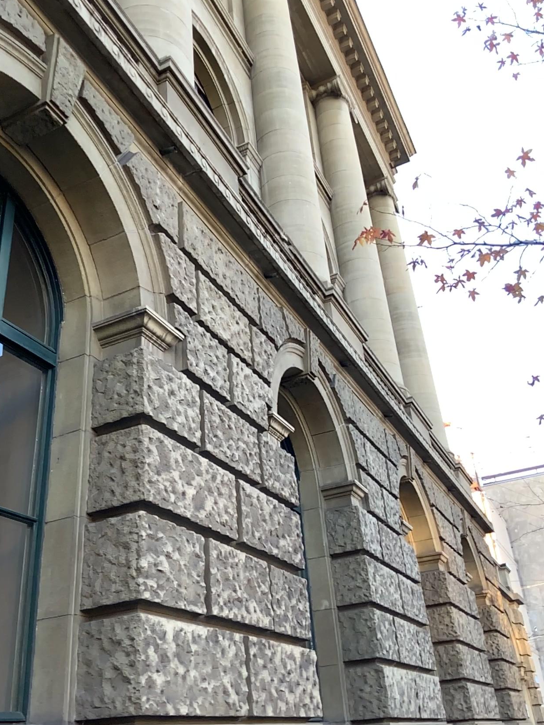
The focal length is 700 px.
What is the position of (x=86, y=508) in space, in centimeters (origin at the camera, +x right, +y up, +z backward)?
(-99, -78, -370)

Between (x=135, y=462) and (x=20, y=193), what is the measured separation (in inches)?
74.2

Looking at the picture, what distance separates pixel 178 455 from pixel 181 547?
1.82 feet

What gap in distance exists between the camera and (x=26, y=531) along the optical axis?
4023 millimetres

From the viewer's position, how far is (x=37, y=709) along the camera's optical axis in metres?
3.36

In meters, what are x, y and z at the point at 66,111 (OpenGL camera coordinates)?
(-1.23, 1.50, -4.12)

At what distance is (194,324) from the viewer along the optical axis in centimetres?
489

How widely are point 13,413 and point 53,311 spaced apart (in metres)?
0.73

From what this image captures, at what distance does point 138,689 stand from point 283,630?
1.72 m

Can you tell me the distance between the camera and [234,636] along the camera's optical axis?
13.6ft

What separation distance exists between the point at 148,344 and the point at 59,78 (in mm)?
1654

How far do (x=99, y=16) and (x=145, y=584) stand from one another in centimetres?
351

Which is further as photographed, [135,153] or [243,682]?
[135,153]

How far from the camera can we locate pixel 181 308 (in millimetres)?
4786

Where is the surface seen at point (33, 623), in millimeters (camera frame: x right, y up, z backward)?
(-1228, -1344, -3569)

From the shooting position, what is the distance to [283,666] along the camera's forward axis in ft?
15.3

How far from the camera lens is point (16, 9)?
12.6 ft

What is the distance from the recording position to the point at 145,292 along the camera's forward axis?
14.7 feet

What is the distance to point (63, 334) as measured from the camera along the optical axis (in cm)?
431
